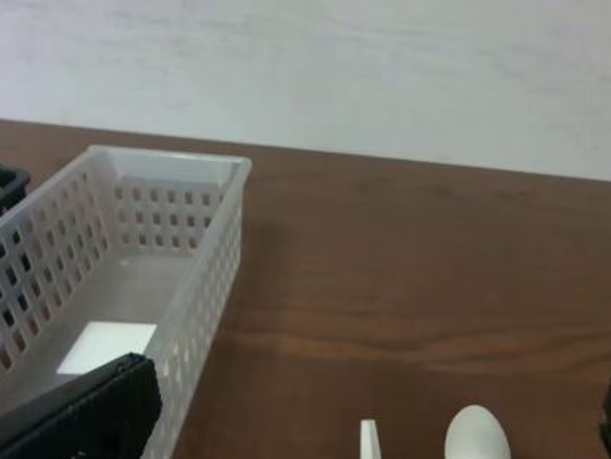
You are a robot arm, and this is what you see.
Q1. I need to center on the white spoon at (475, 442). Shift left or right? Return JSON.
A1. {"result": "right"}

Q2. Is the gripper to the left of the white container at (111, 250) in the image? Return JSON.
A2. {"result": false}

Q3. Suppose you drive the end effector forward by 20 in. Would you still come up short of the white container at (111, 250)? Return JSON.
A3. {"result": false}

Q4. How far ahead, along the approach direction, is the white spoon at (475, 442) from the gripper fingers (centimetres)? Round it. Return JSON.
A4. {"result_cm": 13}

